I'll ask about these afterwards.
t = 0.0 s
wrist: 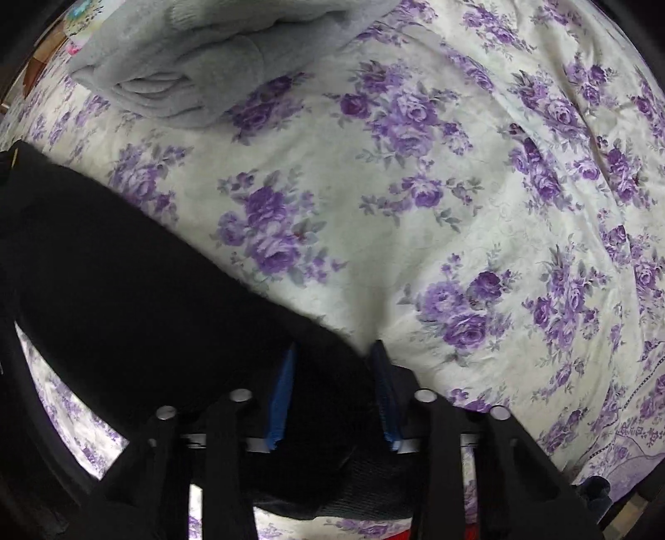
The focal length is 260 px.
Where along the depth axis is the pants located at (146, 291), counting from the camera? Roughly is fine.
That's 4 inches.
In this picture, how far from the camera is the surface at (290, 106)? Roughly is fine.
Maybe 4 inches.
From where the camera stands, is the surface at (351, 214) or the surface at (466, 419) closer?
The surface at (466, 419) is nearer the lens.
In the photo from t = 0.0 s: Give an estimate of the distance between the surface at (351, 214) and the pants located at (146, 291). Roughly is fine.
~4 inches
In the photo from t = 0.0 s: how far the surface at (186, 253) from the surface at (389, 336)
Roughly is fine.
Straight line: 4 inches.
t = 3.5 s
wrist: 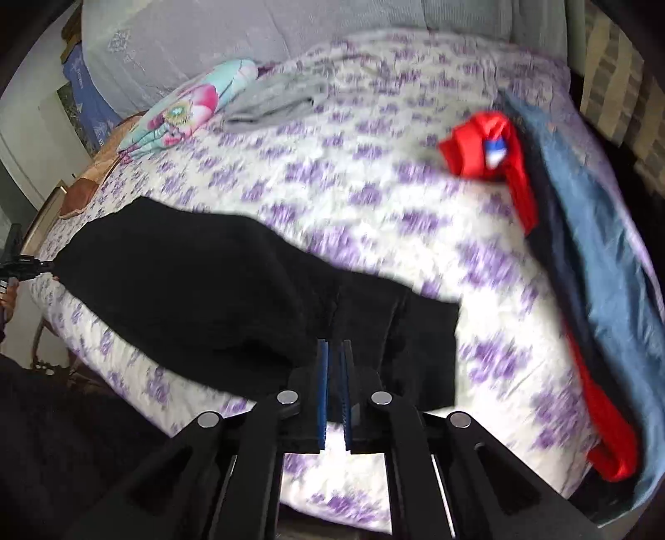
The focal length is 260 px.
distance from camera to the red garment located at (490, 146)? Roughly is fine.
9 inches from the camera.
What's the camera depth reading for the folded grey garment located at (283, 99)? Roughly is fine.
Somewhere near 16 inches.
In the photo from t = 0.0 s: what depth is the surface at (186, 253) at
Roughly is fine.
I'd estimate 4 inches.
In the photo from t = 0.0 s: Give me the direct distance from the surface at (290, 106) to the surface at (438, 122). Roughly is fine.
3 inches
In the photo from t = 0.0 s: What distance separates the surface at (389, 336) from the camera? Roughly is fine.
Maybe 4 inches.
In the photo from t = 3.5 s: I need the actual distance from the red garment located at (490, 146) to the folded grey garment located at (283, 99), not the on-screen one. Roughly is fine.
It's about 16 inches.
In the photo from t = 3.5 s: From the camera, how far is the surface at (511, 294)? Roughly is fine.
8 inches.
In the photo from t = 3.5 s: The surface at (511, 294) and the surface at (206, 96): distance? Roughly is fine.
They're about 33 inches apart.
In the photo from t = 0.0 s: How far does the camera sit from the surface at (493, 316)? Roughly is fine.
Maybe 4 inches.
